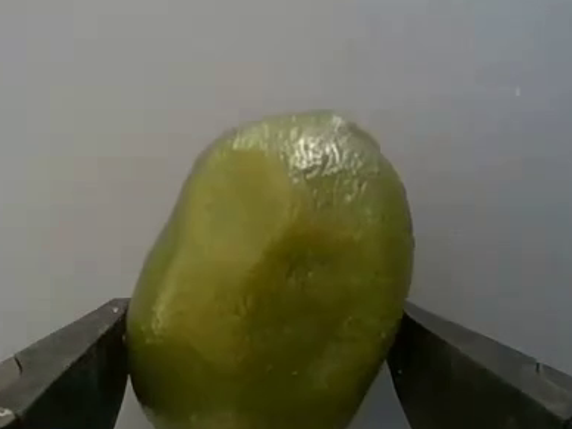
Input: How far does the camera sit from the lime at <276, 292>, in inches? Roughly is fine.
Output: 3 in.
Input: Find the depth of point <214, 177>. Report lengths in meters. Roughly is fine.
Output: 0.08 m.
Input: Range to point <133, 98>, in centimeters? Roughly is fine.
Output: 14 cm.
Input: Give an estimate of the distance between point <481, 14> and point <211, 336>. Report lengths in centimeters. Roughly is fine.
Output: 12 cm.
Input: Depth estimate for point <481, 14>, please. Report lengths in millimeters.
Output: 143 mm.
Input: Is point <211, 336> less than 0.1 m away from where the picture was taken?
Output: Yep.
